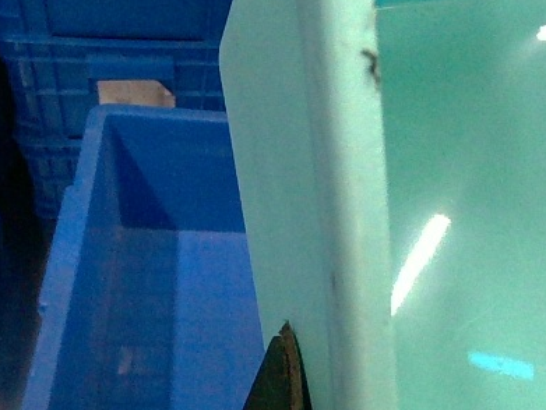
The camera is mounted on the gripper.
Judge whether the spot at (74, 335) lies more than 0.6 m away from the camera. No.
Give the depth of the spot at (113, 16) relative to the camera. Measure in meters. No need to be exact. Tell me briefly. Estimated at 0.62 m.
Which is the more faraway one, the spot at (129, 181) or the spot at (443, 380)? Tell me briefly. The spot at (129, 181).
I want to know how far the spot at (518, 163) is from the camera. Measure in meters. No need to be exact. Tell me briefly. I'd say 0.17 m.
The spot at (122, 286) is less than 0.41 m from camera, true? No.
